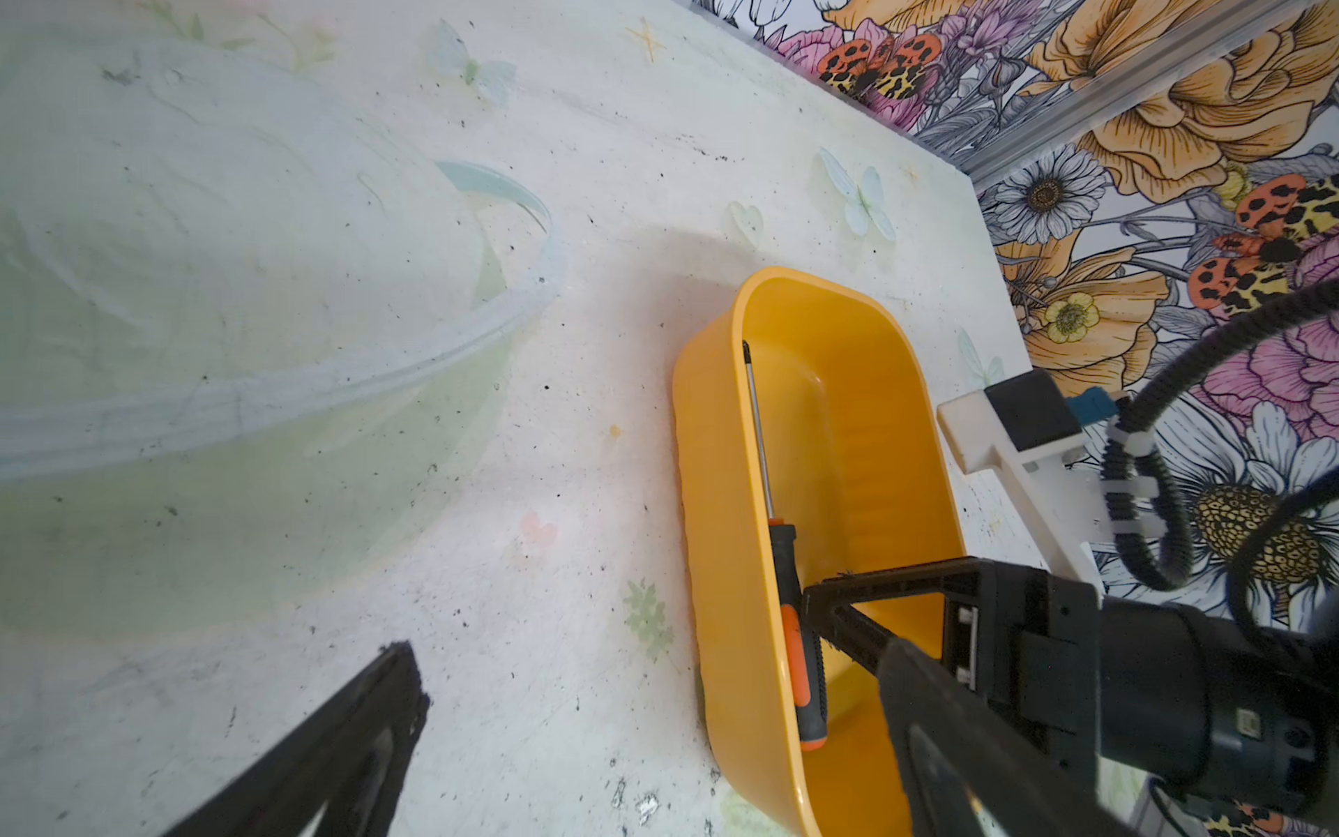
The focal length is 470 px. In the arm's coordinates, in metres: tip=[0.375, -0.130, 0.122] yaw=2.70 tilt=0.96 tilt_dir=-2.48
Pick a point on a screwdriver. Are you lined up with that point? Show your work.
Screwdriver: pixel (802, 640)
Spot straight below the gripper: (496, 637)
Error right in the picture ≈ 0.141 m
Error up in the picture ≈ -0.006 m
Picture right, in the arm's axes = (cos(yaw), sin(yaw)) = (cos(2.70), sin(2.70)) = (-0.904, 0.427)
Picture up, in the arm's axes = (-sin(yaw), cos(yaw)) = (-0.427, -0.904)
Move = error right * picture right + error up * picture up = 0.141 * (-0.904, 0.427) + (-0.006) * (-0.427, -0.904) = (-0.125, 0.066) m
Goal = tip + move = (0.375, -0.130) + (-0.125, 0.066) = (0.250, -0.064) m
Distance to move = sqrt((-0.125)^2 + 0.066^2) = 0.141 m
Lined up (within 0.02 m)? 0.141 >= 0.02, so no
